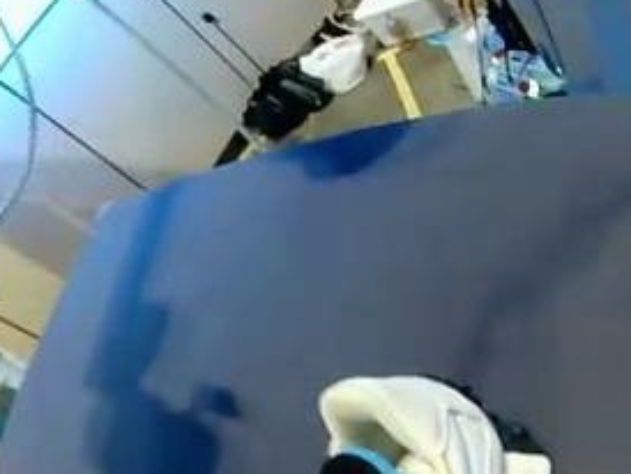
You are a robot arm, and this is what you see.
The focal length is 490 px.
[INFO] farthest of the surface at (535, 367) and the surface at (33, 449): The surface at (33, 449)
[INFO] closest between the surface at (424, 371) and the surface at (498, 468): The surface at (498, 468)
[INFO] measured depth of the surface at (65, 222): 76.4 in
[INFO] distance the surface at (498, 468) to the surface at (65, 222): 83.5 in
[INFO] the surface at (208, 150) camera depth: 93.9 in
